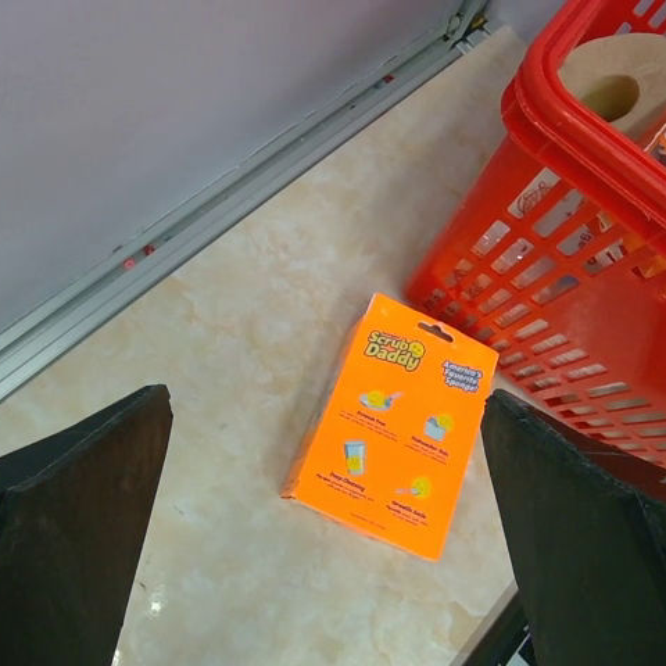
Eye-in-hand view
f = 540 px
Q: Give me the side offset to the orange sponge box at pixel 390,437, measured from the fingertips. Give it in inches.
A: 1.7 in to the right
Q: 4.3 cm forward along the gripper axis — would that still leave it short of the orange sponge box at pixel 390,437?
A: Yes
